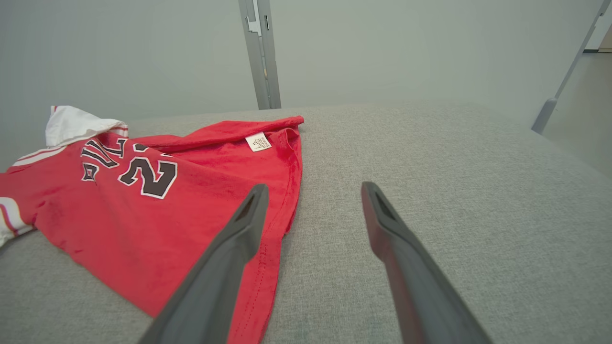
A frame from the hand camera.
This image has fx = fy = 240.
how far is the point at (373, 264) from the point at (491, 284) in real life
Reply in plain English.
The actual distance between the point at (491, 284) and the point at (373, 264) is close to 3.5 inches.
how far is the point at (339, 101) from the point at (479, 193) in real life
Reply in plain English.
The actual distance between the point at (479, 193) and the point at (339, 101) is close to 23.4 inches.
how far is the point at (344, 239) from the point at (153, 106) in real life
Reply in plain English.
The actual distance between the point at (153, 106) and the point at (344, 239) is close to 31.1 inches.
Report the depth value at the point at (373, 264). Reply in plain English.
The z-distance from the camera to the point at (373, 264) is 7.4 inches.
